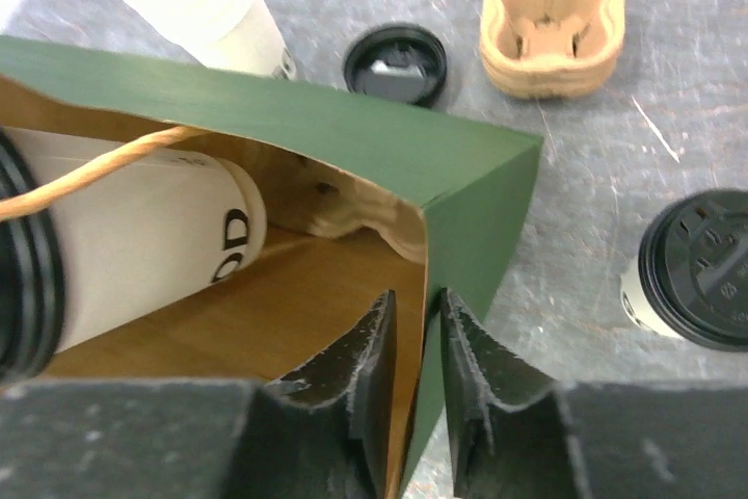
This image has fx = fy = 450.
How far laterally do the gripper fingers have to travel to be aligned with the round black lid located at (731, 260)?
Right by 16.4 centimetres.
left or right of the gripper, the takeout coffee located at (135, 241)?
Left.
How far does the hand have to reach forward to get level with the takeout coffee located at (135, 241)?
1.8 centimetres.
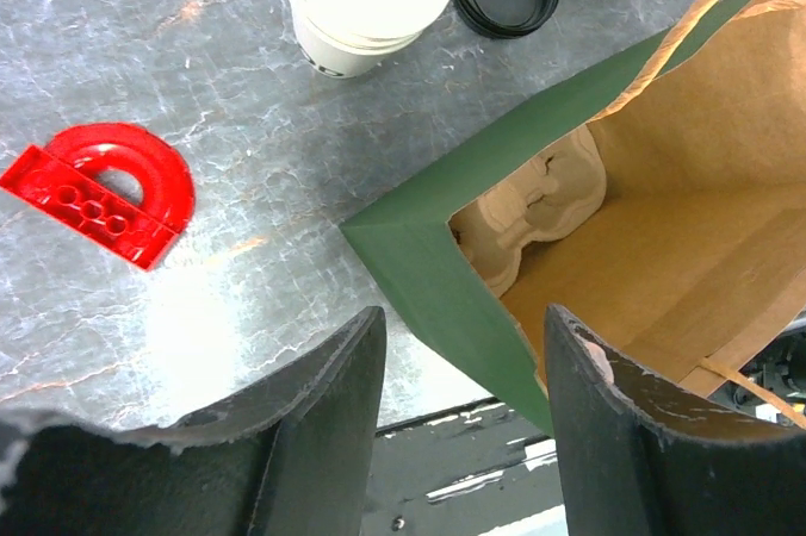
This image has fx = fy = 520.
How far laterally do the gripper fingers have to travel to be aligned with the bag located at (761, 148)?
Right by 16.5 centimetres.
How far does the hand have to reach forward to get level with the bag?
14.4 centimetres.
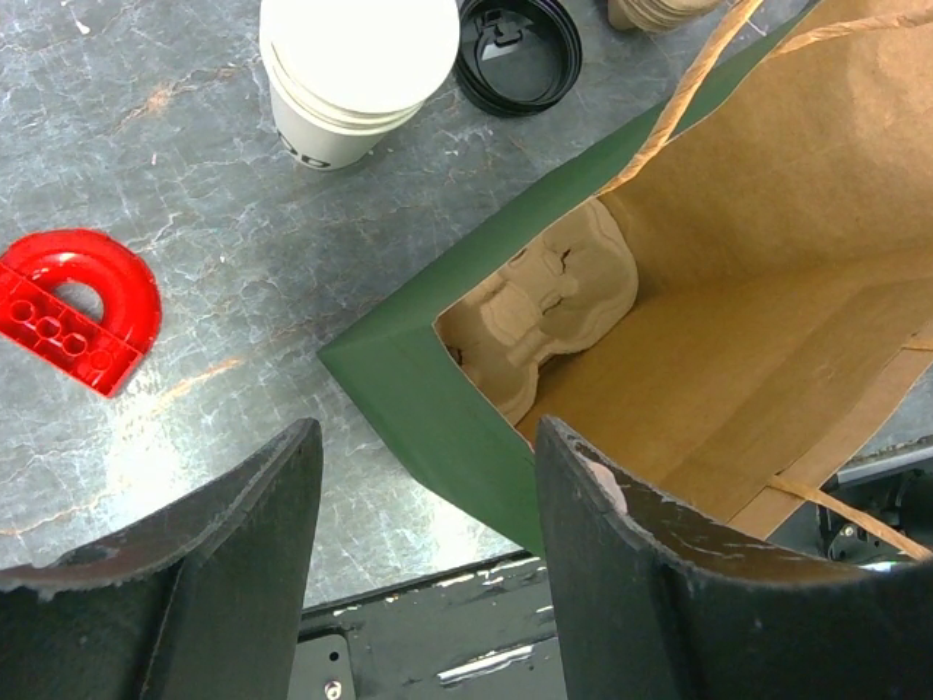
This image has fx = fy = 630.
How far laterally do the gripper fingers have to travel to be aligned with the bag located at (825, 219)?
Right by 18.2 centimetres.
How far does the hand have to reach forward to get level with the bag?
14.7 centimetres.
